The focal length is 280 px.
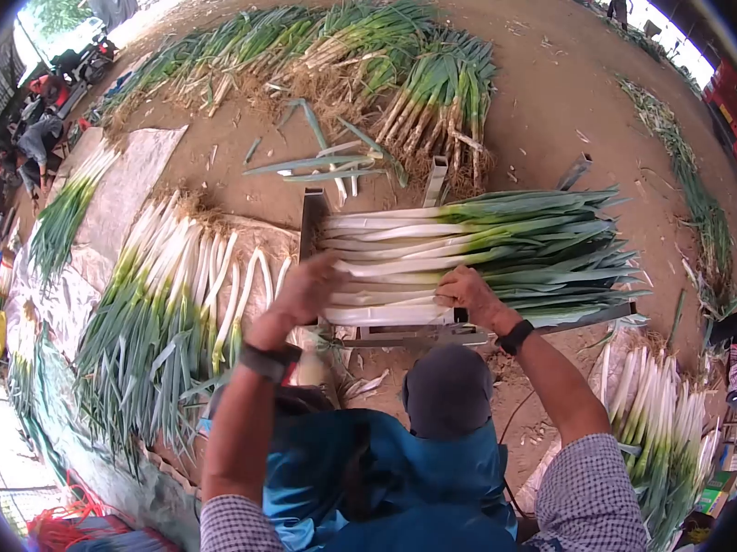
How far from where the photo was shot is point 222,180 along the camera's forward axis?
101.6 centimetres

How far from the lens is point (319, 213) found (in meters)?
0.63

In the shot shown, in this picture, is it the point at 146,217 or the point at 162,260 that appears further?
the point at 146,217

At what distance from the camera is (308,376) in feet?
2.45

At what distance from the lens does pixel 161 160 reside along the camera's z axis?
1.09m

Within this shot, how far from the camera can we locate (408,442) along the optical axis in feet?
1.28

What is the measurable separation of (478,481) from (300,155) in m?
1.18

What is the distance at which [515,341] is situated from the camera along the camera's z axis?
1.297 feet

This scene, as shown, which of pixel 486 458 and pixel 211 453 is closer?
pixel 211 453

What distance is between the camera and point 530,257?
0.54m

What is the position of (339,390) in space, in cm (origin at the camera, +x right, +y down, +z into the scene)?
(-8.4, 33.4, 77.8)

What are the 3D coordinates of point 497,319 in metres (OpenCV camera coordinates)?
(0.207, 0.070, 0.419)

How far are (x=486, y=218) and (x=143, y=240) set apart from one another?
1.22 meters

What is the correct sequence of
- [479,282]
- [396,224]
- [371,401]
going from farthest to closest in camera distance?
1. [371,401]
2. [396,224]
3. [479,282]

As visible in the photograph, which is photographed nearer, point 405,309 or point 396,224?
point 405,309

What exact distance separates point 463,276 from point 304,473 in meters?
0.43

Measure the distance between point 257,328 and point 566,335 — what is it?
1007 millimetres

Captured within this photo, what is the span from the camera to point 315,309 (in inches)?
13.91

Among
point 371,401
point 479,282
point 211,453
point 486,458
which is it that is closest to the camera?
point 211,453

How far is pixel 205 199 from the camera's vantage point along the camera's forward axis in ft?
3.24

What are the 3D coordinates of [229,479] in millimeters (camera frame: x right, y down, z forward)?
(-155, 231, 230)

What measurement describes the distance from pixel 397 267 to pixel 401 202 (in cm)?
44.6

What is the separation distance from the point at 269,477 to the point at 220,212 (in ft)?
3.10
